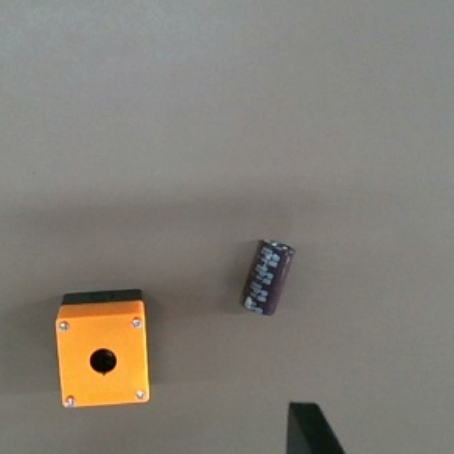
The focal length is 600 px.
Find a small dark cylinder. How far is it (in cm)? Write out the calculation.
Pixel: (266, 274)
Edges: (255, 311), (278, 241)
Apparent span = sqrt((278 - 255)**2 + (311 - 241)**2) = 74 px
True span ~ 6.6 cm
Distance from the camera = focal length * true span / apparent span = 600 * 6.6 / 74 = 53.5 cm
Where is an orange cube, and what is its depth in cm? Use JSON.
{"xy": [103, 353], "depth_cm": 50.3}
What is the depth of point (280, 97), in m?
0.520
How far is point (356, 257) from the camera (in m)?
0.551
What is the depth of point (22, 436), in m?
0.565
